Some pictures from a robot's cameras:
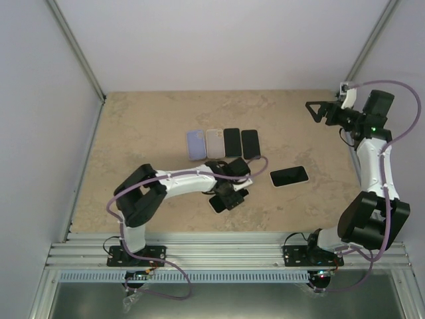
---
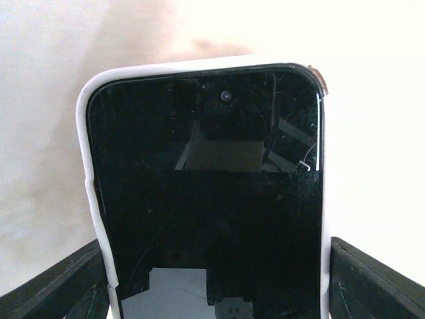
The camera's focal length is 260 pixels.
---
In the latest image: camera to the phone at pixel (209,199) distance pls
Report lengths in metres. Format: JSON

{"value_m": 0.079}

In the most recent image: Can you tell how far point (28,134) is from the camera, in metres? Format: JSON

{"value_m": 0.107}

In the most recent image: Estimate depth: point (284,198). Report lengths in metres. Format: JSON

{"value_m": 0.078}

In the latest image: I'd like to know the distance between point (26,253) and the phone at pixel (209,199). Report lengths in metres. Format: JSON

{"value_m": 0.097}

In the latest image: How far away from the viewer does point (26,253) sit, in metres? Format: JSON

{"value_m": 0.117}

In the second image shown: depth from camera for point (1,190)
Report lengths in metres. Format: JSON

{"value_m": 0.112}

